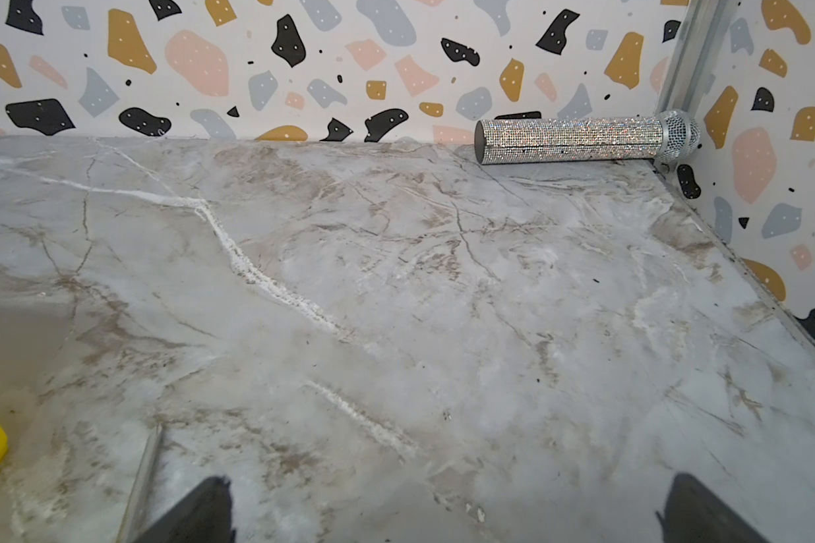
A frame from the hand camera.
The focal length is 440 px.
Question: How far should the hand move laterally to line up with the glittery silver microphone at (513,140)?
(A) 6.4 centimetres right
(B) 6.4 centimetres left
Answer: A

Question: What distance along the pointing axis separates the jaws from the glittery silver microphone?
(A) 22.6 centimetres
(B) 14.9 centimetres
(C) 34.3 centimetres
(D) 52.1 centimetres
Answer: C

